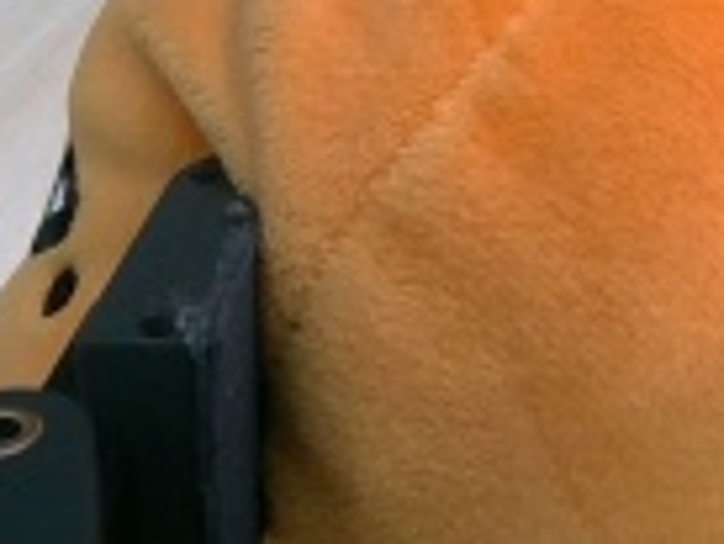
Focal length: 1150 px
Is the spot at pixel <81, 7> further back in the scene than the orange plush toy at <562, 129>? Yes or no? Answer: Yes
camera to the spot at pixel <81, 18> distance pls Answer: 24.5 cm
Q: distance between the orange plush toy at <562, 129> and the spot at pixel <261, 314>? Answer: 2.6 cm
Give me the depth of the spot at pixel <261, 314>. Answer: 8.6 cm
